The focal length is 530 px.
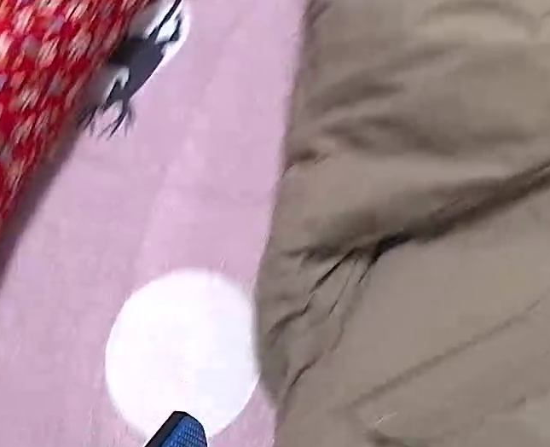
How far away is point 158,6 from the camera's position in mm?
298

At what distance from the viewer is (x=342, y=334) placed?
17.5 cm

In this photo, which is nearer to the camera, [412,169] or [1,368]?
[412,169]

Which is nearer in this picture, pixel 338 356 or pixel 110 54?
pixel 338 356

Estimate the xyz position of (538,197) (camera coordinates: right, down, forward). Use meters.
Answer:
(0.093, -0.010, 0.170)

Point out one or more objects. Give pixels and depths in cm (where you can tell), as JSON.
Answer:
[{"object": "pink polka-dot cover", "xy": [213, 163], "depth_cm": 24.7}, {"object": "tan padded coat", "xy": [502, 163]}]

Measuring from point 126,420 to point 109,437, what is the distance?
0.037 ft

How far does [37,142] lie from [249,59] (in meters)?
0.12

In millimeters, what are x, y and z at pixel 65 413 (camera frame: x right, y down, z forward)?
(-99, 80, 212)

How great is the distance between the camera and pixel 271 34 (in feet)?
0.90

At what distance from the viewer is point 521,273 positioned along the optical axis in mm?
162

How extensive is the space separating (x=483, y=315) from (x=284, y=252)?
0.07 metres

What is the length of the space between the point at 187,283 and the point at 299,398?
7.9cm

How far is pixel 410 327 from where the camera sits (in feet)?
0.55

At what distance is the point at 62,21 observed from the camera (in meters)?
0.23

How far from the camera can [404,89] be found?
0.527 ft

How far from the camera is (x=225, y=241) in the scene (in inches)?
9.06

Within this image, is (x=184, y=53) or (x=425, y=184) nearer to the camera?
(x=425, y=184)
